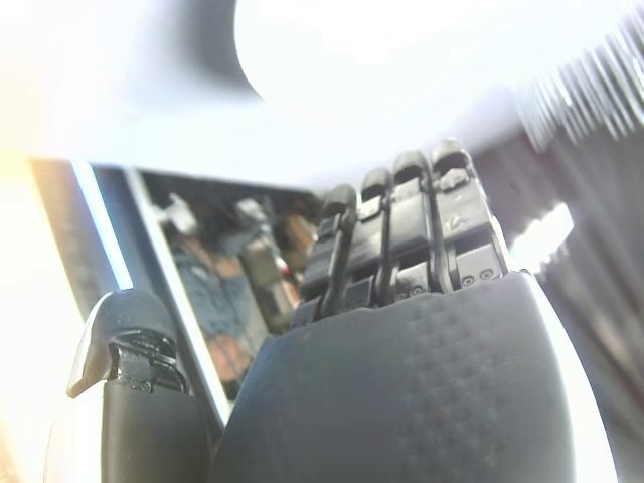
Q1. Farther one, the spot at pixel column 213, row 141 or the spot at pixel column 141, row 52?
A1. the spot at pixel column 213, row 141

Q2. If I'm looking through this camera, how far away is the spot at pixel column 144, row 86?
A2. approx. 0.226 meters

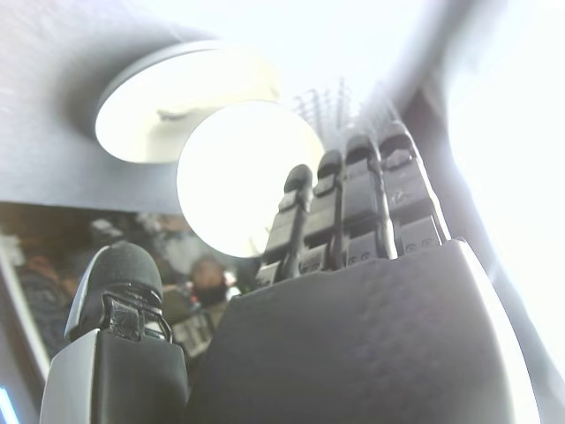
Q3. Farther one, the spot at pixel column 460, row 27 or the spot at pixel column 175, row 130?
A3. the spot at pixel column 460, row 27

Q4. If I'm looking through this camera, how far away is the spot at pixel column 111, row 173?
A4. approx. 0.370 meters

